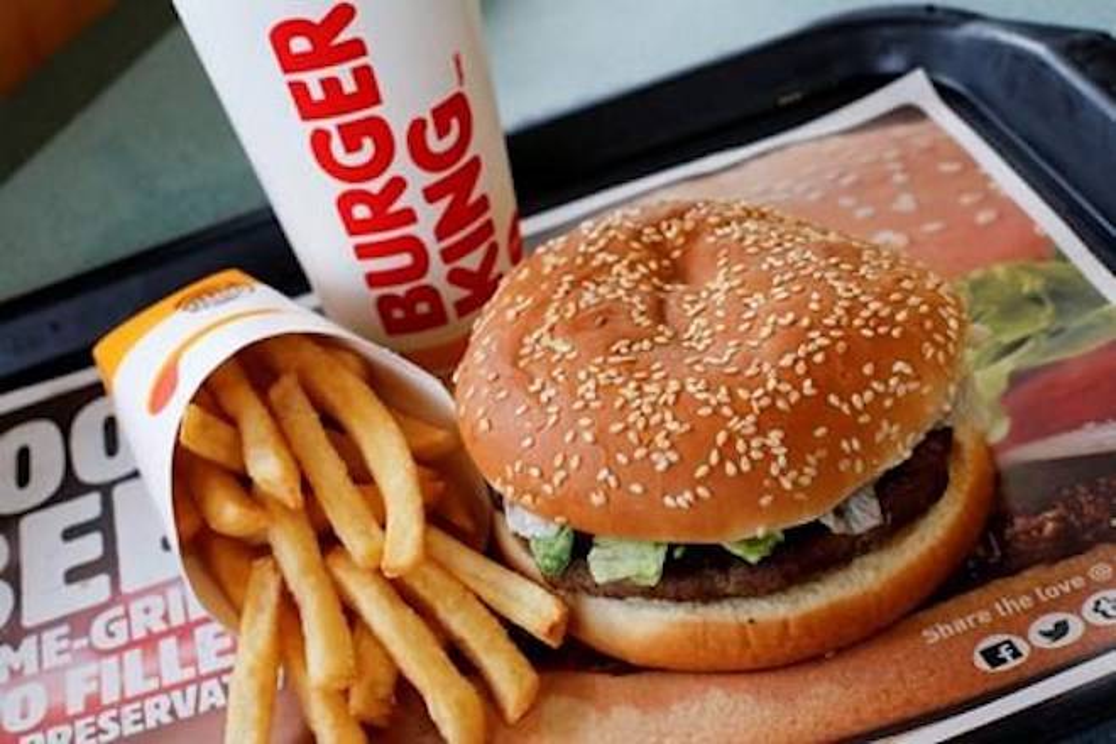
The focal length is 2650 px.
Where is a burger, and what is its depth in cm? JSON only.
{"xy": [726, 435], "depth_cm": 57.2}
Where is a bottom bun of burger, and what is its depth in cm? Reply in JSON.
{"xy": [797, 604], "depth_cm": 58.7}
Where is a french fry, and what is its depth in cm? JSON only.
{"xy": [367, 438], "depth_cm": 60.8}
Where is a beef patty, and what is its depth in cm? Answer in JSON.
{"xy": [792, 552], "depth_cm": 58.2}
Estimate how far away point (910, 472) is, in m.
0.589
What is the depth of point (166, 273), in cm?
73.8
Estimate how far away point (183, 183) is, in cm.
81.8
